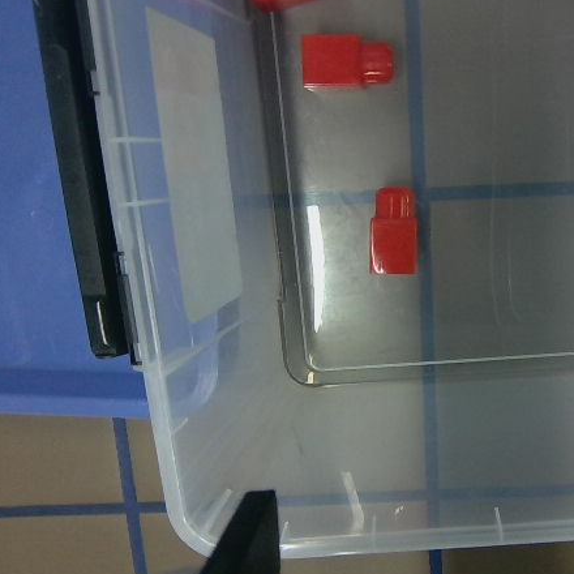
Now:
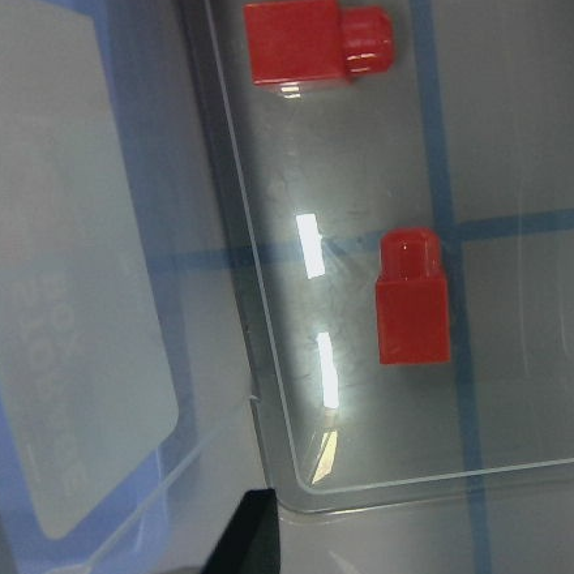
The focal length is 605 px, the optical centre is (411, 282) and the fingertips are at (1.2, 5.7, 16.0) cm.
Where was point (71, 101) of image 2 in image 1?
[202, 86]
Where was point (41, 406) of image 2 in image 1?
[188, 250]
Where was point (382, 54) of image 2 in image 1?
[386, 72]
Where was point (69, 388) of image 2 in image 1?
[198, 246]
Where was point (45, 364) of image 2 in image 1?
[190, 229]
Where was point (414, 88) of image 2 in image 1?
[405, 96]
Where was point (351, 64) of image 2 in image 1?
[366, 77]
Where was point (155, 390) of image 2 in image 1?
[231, 269]
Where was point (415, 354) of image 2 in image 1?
[394, 269]
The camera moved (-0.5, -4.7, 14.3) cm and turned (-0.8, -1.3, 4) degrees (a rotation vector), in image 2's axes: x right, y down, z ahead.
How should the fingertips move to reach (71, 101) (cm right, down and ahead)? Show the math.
Same point in image 1: (202, 86)
Lens distortion: small
Without the rotation = (202, 86) rotated by (0.8, 1.3, -4) degrees = (203, 93)
Disparity in x = 203 - 71 = 132 px
Pixels from centre = 203 - 411 = -208 px
Depth = (focal length * move right - pixels from centre * move ahead) / disparity = (605 * (-0.5) - (-208) * 14.3) / 132 = (-302.5 - (-2974.4)) / 132 = 2671.9 / 132 = 20.2 cm
Right of the camera = (x - centre x) * depth / focal length = (71 - 411) * 20.2 / 605 = -11.4 cm
Down from the camera = (y - centre y) * depth / focal length = (101 - 282) * 20.2 / 605 = -6.0 cm
From the fingertips = (right, down, depth) - fingertips = (-11.4, -6.0, 20.2) - (1.2, 5.7, 16.0) = (-12.6, -11.7, 4.2) cm
Between the fingers? no
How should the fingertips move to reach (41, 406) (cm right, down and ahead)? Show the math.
Same point in image 1: (188, 250)
Lens distortion: small
Without the rotation = (188, 250) rotated by (0.8, 1.3, -4) degrees = (201, 257)
Disparity in x = 201 - 41 = 160 px
Pixels from centre = 201 - 411 = -210 px
Depth = (focal length * move right - pixels from centre * move ahead) / disparity = (605 * (-0.5) - (-210) * 14.3) / 160 = (-302.5 - (-3003)) / 160 = 2700.5 / 160 = 16.9 cm
Right of the camera = (x - centre x) * depth / focal length = (41 - 411) * 16.9 / 605 = -10.3 cm
Down from the camera = (y - centre y) * depth / focal length = (406 - 282) * 16.9 / 605 = 3.5 cm
From the fingertips = (right, down, depth) - fingertips = (-10.3, 3.5, 16.9) - (1.2, 5.7, 16.0) = (-11.5, -2.2, 0.9) cm
Between the fingers? no
